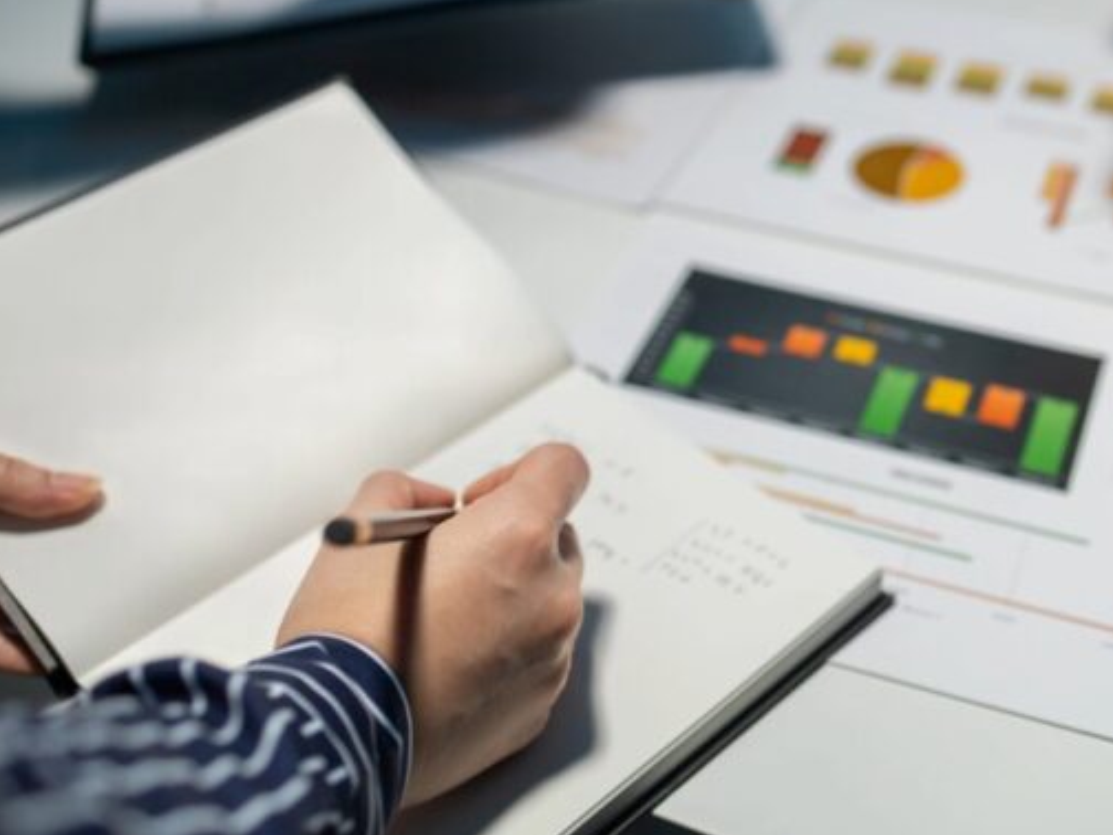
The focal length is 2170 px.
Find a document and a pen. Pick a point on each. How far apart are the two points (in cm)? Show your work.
Document: pixel (1030, 484), depth ≈ 80.0 cm
Pen: pixel (385, 526), depth ≈ 65.3 cm
Difference across the image ≈ 21.5 cm
Depth difference = 80.0 − 65.3 = 14.7 cm
Total distance = √(difference across the image² + depth difference²) = √(21.5² + 14.7²) = 26.0 cm
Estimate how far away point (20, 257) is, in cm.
77.8
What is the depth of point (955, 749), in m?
0.725
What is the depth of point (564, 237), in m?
0.911
